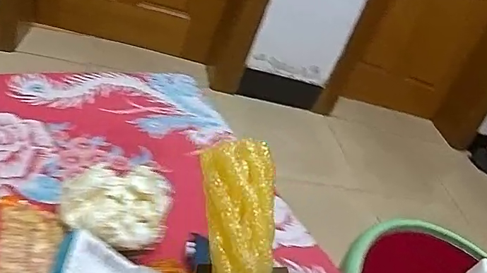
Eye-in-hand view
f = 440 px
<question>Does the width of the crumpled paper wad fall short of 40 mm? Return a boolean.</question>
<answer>false</answer>
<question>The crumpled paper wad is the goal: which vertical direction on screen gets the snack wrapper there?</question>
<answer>up</answer>
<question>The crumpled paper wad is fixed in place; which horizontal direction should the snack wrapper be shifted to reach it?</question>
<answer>right</answer>
